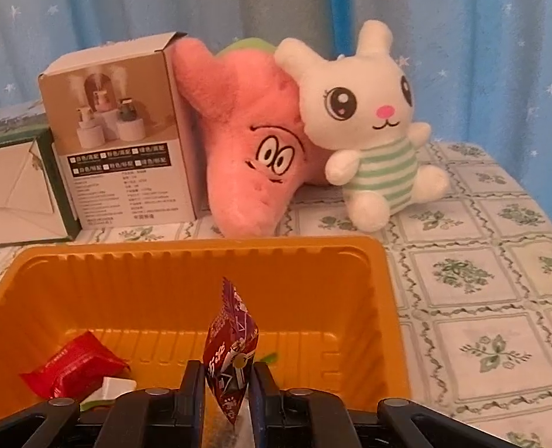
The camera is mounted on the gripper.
> Quick one: how much further out is the spot at pixel (525, 123) than the spot at pixel (518, 282) (centimetres)?
26.5 cm
> How far off is the spot at pixel (357, 354) from whoever took this picture (centimetres)?
25.6 cm
> distance camera the spot at pixel (295, 379)
(in centimetres)
27.6 cm
> what depth is the spot at pixel (441, 322) at
(in centimetres)
31.0 cm
> Estimate the camera's range to the spot at pixel (548, 285). (in centimetres)
32.9 cm
> How much distance separates the camera from the spot at pixel (333, 423) (centimetres)?
8.0 cm
> Measure the straight-line distance from the spot at pixel (518, 282) to the spot at pixel (525, 123). (in centimetres)
38.6 cm
> How far is it from the spot at pixel (295, 379) over to the spot at pixel (357, 354) (centimetres)?
4.8 cm
